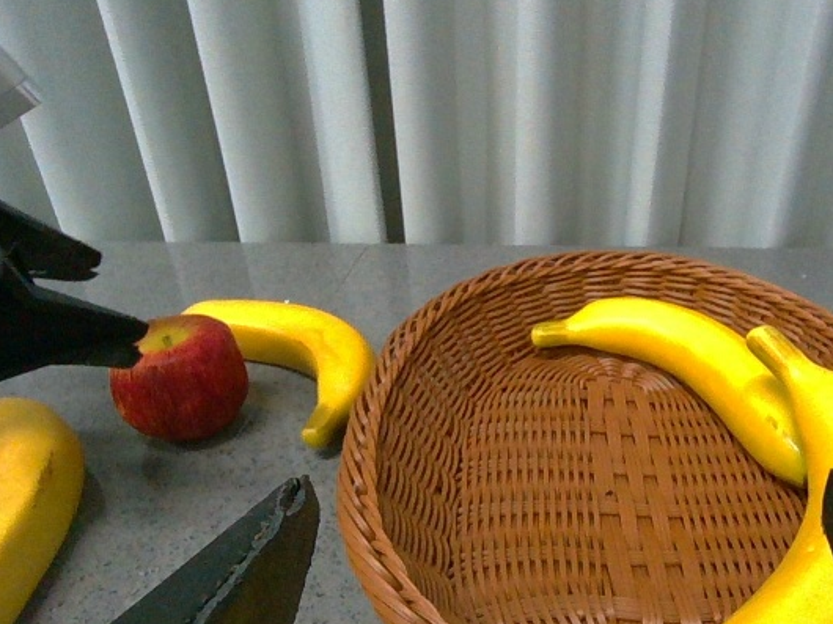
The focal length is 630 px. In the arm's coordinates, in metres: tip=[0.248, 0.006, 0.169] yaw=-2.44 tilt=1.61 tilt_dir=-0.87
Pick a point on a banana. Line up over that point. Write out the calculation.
Banana: pixel (305, 340)
Where the gripper would land: below the image
Gap right in the image ≈ -0.134 m
Gap up in the image ≈ 0.272 m
Image right, in the arm's axes = (cos(yaw), sin(yaw)) = (cos(-2.44), sin(-2.44)) = (-0.764, -0.645)
Image up, in the arm's axes = (-sin(yaw), cos(yaw)) = (0.645, -0.764)
Move = gap right · image right + gap up · image up = -0.134 · (-0.764, -0.645) + 0.272 · (0.645, -0.764) = (0.278, -0.121) m
Goal = tip + move = (0.248, 0.006) + (0.278, -0.121) = (0.526, -0.115) m
Distance to move = √(0.278² + (-0.121)²) = 0.303 m
Lined up before moving (within 0.02 m)? 0.303 ≥ 0.02, so no
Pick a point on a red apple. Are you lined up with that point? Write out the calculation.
Red apple: pixel (183, 392)
Where the gripper would land: below the image
Gap right in the image ≈ -0.182 m
Gap up in the image ≈ 0.206 m
Image right, in the arm's axes = (cos(yaw), sin(yaw)) = (cos(-2.44), sin(-2.44)) = (-0.764, -0.645)
Image up, in the arm's axes = (-sin(yaw), cos(yaw)) = (0.645, -0.764)
Move = gap right · image right + gap up · image up = -0.182 · (-0.764, -0.645) + 0.206 · (0.645, -0.764) = (0.272, -0.040) m
Goal = tip + move = (0.248, 0.006) + (0.272, -0.040) = (0.520, -0.034) m
Distance to move = √(0.272² + (-0.040)²) = 0.275 m
Lined up (within 0.02 m)? 0.275 ≥ 0.02, so no
